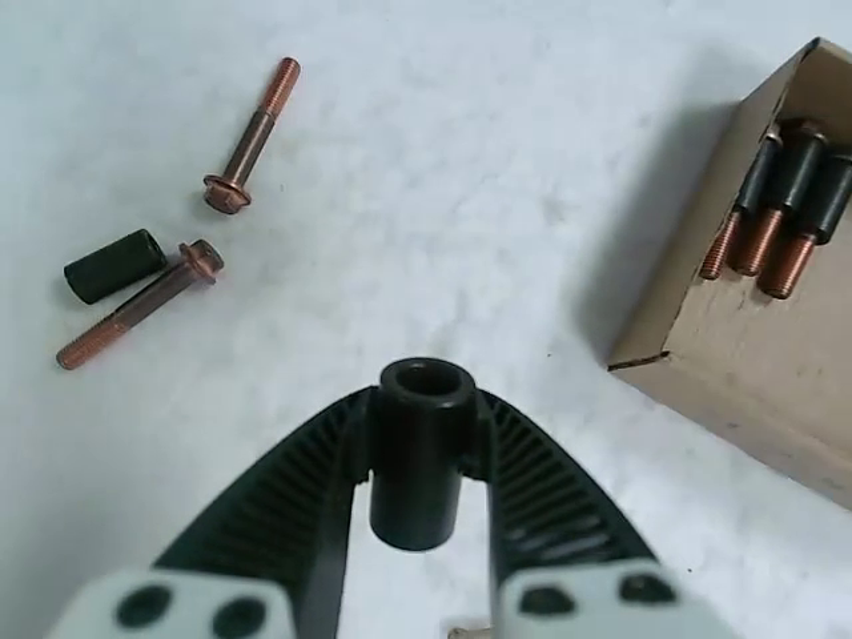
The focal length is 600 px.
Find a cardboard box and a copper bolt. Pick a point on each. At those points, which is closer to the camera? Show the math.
Cardboard box: at (750, 365), depth ~ 26.4 cm
Copper bolt: at (203, 262), depth ~ 23.6 cm
Comparison: 23.6 < 26.4
Answer: copper bolt
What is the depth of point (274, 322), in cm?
25.3
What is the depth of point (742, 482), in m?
0.26
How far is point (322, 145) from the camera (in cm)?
26.7
